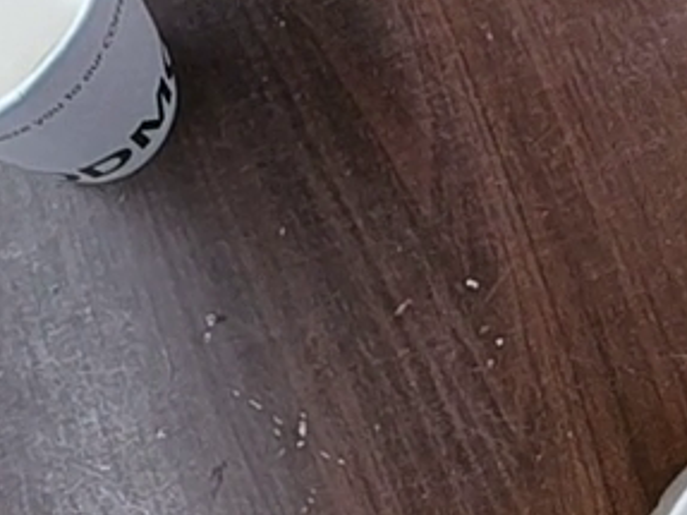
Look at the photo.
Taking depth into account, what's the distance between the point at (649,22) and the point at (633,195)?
6.8 centimetres

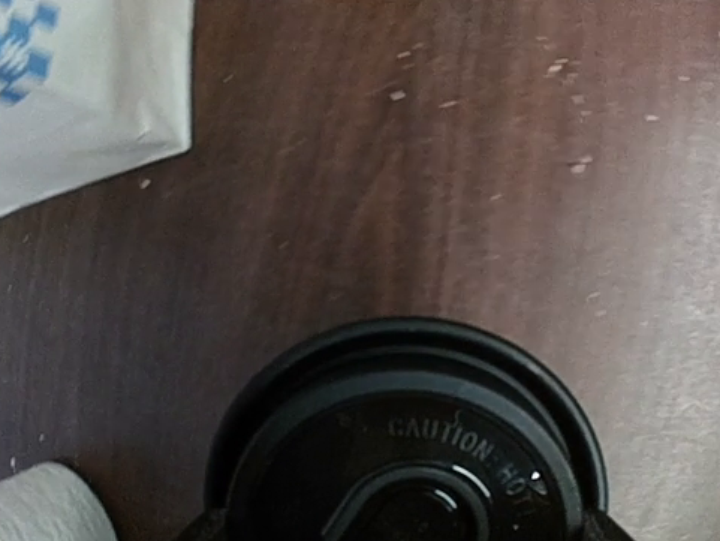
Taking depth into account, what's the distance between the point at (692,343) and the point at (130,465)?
31.5 centimetres

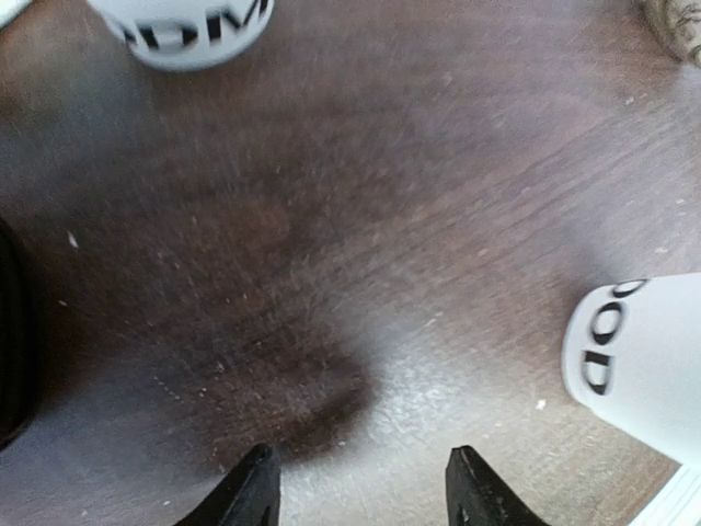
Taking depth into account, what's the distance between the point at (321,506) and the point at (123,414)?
7.9 centimetres

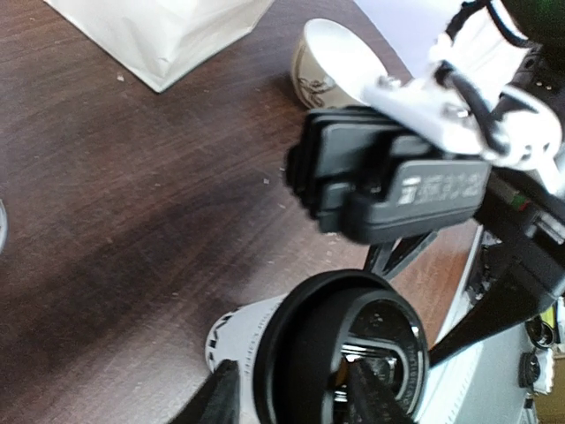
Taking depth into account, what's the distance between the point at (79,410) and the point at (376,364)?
17.3 centimetres

